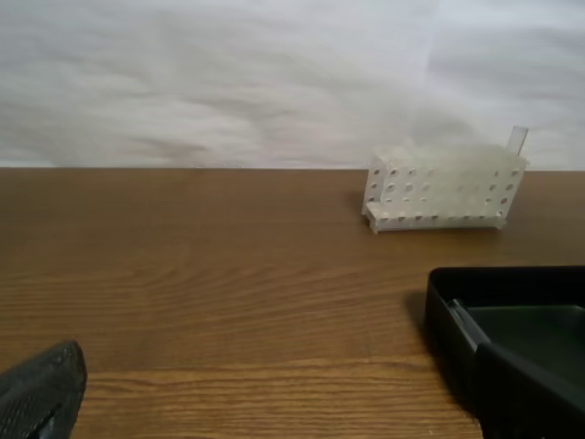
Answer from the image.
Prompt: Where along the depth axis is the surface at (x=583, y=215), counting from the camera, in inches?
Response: The camera is 22.3 inches from the surface at (x=583, y=215).

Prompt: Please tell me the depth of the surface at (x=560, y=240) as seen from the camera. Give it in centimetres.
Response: Its depth is about 50.1 centimetres.

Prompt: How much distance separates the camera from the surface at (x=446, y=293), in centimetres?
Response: About 36.1 centimetres from the camera.

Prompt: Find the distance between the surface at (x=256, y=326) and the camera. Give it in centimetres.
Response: It's roughly 33.7 centimetres from the lens.

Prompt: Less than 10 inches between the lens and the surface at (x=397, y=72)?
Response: no

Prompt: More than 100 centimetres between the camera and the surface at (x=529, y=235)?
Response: no

